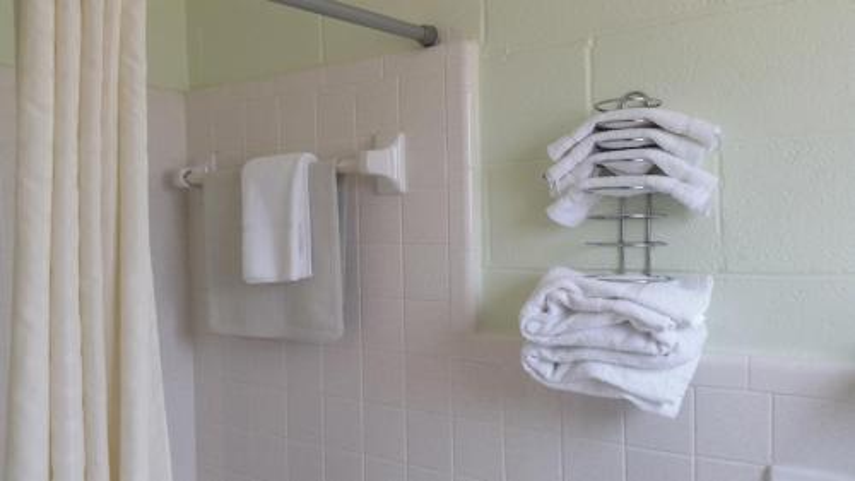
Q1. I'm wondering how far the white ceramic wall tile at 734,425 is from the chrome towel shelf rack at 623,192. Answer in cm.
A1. Around 41.7cm.

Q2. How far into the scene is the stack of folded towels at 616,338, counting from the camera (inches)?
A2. It's about 60.4in away.

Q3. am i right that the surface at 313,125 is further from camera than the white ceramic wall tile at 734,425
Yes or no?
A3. yes

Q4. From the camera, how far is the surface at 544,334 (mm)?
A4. The depth is 1588mm.

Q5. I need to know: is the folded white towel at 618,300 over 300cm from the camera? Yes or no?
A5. no

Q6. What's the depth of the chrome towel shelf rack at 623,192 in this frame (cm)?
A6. Around 164.6cm.

